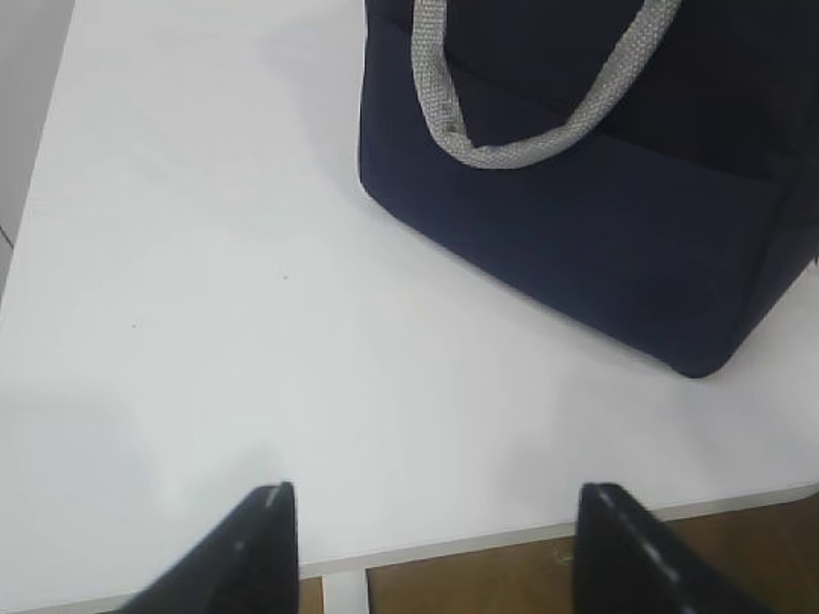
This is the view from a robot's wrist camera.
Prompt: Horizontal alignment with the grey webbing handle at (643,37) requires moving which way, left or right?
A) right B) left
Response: A

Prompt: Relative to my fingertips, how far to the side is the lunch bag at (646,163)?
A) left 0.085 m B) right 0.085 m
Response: B

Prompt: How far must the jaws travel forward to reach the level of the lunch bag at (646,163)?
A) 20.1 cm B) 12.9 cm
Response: A

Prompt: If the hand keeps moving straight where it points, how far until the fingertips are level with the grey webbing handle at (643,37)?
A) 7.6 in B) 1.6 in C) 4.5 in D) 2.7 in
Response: A

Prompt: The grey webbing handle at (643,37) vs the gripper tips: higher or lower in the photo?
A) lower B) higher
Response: B

